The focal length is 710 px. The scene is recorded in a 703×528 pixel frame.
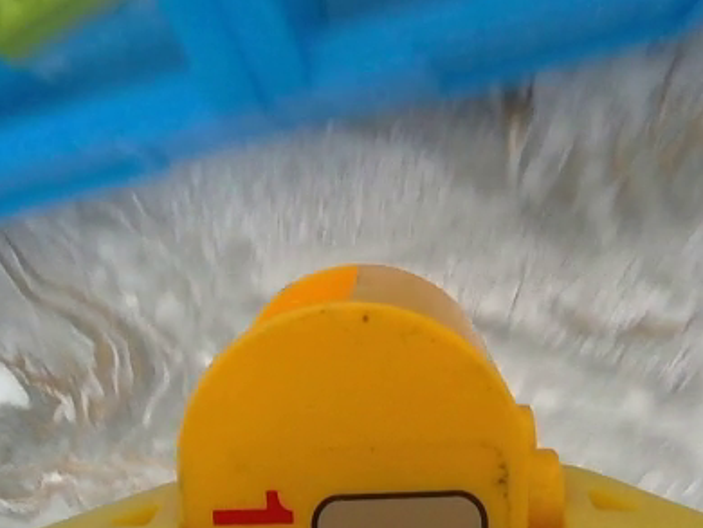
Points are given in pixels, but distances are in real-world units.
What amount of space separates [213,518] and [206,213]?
0.167 meters

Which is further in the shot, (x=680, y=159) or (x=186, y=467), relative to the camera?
(x=680, y=159)

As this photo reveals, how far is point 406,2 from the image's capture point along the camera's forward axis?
22.4 centimetres

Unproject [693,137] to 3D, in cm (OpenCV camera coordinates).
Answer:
(10.3, -3.8, 20.9)

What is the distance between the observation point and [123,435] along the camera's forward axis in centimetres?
23.4

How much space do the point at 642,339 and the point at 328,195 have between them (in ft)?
0.346

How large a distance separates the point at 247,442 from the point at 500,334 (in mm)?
150

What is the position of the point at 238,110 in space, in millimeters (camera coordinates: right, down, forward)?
(-28, -39, 177)

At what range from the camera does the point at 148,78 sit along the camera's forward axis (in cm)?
23.9

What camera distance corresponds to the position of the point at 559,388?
210mm

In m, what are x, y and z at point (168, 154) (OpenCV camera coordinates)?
(-0.051, -0.031, 0.197)

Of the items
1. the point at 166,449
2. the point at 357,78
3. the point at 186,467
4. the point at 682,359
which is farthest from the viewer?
the point at 166,449

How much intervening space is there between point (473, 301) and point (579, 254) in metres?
0.035

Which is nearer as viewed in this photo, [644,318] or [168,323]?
[644,318]

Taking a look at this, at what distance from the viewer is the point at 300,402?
0.075 metres

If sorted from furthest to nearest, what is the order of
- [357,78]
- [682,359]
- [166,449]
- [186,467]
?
1. [166,449]
2. [682,359]
3. [357,78]
4. [186,467]

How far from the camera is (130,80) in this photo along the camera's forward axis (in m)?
0.240

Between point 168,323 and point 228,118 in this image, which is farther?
point 168,323

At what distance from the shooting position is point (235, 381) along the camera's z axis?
76 millimetres

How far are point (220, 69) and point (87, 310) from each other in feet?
0.371

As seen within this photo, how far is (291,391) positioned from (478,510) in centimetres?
2.3

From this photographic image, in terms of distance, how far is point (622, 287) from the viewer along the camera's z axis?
209 millimetres

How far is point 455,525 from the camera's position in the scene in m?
0.074
